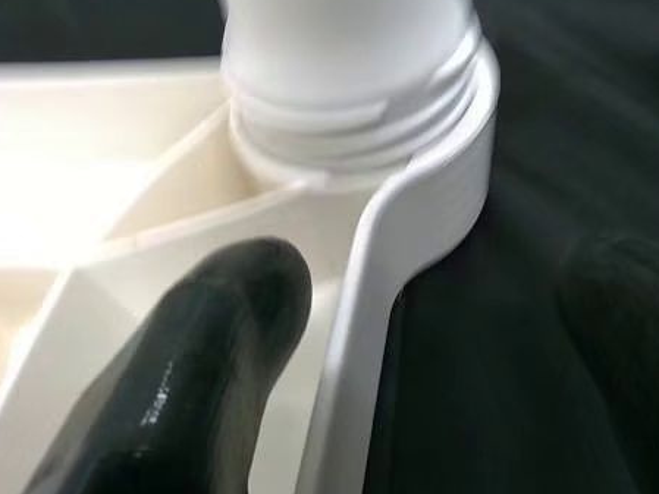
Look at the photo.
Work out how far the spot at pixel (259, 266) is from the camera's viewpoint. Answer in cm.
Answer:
approx. 9.1 centimeters
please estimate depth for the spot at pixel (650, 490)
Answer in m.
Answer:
approx. 0.067 meters
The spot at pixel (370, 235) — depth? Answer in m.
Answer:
approx. 0.105 meters
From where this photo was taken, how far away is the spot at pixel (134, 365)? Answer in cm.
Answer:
approx. 6.5 centimeters
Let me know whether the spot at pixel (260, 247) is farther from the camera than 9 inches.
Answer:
no
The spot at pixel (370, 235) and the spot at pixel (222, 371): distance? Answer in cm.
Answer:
approx. 4.6 centimeters
